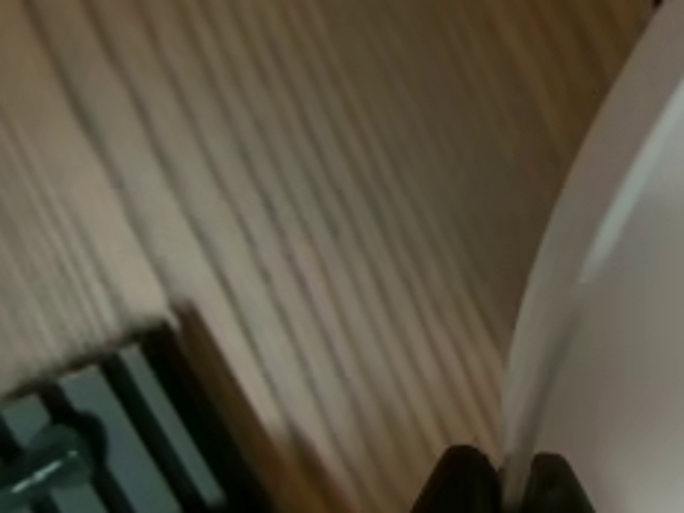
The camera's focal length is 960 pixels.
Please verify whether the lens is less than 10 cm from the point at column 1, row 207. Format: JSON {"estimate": false}
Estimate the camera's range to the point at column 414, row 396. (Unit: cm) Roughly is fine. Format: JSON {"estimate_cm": 28}
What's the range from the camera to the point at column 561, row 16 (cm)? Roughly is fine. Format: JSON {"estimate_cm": 24}
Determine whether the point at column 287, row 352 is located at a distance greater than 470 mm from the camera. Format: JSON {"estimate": false}
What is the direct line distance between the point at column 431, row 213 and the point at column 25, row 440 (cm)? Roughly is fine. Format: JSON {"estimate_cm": 13}
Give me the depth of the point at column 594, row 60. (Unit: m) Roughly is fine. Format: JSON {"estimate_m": 0.25}
